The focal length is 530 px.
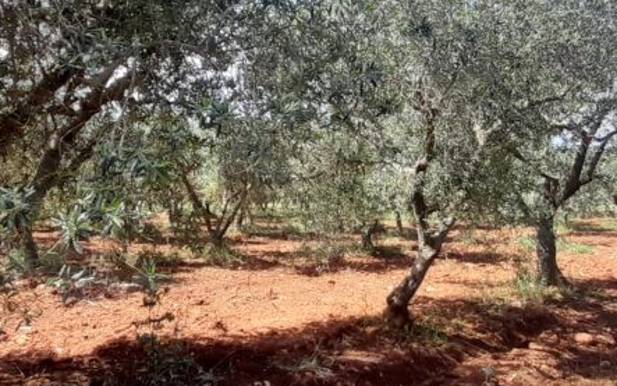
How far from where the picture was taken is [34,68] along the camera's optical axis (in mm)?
4235

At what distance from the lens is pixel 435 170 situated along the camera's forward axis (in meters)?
8.37

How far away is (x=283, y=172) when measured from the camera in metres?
4.59

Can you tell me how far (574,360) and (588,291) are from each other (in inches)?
201

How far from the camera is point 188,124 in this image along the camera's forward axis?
3807 millimetres

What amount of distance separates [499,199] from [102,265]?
649cm

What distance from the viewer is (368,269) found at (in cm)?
1480

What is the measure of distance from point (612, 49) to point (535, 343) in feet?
17.4

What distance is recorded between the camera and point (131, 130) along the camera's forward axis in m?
3.72

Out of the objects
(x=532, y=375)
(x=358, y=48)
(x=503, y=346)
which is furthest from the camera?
(x=503, y=346)

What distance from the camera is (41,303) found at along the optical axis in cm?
970

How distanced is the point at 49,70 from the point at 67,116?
0.72m

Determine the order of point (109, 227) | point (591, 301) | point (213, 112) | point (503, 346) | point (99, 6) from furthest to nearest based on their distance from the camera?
1. point (591, 301)
2. point (503, 346)
3. point (99, 6)
4. point (213, 112)
5. point (109, 227)

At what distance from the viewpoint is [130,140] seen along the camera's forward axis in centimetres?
364

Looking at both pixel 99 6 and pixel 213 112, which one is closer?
pixel 213 112

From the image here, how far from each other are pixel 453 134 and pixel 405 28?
199 cm

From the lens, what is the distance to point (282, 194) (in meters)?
6.92

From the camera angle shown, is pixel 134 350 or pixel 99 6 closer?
pixel 99 6

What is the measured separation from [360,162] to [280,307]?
4686mm

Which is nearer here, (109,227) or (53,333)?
(109,227)

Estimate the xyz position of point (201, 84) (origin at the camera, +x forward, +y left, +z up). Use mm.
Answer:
(4407, 926, 940)

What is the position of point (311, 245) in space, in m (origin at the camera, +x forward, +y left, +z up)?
(15.80, -0.04, -1.49)

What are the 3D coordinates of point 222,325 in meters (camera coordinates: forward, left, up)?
(9.01, 1.47, -2.17)
